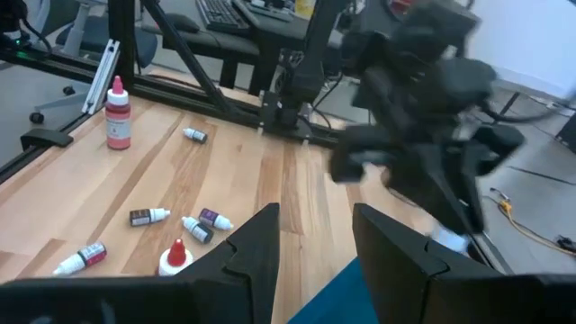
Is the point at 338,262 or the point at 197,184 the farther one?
the point at 197,184

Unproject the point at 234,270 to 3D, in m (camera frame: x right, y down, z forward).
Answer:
(-0.011, 0.022, 0.061)

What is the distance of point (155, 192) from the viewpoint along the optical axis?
0.430m

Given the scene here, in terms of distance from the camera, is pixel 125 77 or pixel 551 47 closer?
pixel 551 47

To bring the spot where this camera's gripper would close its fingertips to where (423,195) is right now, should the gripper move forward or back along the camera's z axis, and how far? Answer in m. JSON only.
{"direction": "forward", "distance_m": 0.146}

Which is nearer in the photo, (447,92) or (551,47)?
(447,92)

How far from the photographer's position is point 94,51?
1472mm

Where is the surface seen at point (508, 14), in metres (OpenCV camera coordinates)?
(0.301, -0.203, 0.396)

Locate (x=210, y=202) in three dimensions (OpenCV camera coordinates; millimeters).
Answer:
(-119, 60, 446)

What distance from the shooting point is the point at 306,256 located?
0.417m

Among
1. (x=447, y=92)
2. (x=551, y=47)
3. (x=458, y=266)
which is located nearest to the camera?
(x=458, y=266)

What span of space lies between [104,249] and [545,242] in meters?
3.031

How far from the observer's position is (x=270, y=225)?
0.283 feet

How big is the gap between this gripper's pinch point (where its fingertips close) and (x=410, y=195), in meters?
0.187

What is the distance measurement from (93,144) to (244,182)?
9.91 inches

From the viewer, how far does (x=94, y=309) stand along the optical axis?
0.037 m

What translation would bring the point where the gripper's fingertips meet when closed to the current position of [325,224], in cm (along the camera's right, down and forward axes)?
(5.0, 8.2, 37.3)

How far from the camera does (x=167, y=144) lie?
53.1cm

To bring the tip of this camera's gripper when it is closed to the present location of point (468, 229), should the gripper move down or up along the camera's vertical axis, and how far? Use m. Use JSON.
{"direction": "down", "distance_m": 0.033}

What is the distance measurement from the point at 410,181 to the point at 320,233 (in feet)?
0.755

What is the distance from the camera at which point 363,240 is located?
0.095 metres

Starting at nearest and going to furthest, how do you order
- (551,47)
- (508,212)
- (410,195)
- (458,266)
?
1. (458,266)
2. (410,195)
3. (551,47)
4. (508,212)

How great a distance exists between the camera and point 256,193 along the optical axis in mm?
492

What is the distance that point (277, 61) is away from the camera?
1003 millimetres

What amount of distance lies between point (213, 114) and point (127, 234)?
1.161 ft

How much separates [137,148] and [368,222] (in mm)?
495

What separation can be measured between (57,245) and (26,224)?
0.048 m
